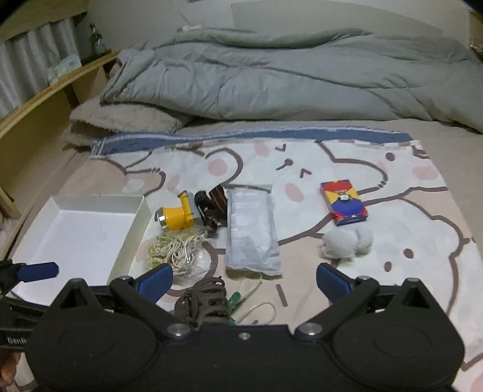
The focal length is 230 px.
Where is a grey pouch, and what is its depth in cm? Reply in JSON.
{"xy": [252, 245], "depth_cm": 31.3}
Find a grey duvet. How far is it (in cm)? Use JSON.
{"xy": [347, 74], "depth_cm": 54.6}
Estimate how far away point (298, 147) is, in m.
0.46
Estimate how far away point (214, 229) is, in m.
0.36
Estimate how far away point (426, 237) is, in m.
0.29
